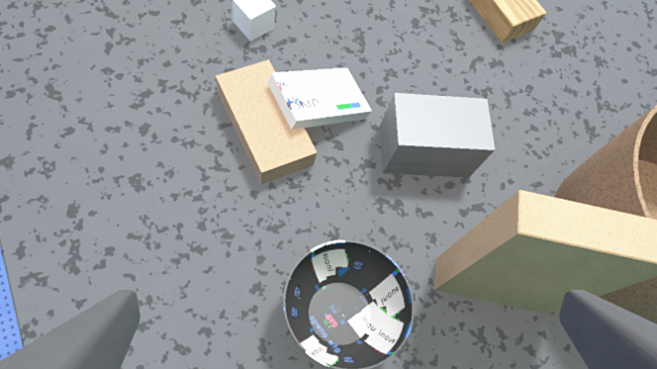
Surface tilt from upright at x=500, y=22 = 0°
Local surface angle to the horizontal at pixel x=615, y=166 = 90°
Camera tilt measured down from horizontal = 62°
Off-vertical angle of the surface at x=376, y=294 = 41°
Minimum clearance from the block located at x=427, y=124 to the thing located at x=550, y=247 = 3 inches
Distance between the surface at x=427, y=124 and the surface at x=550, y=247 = 6 inches
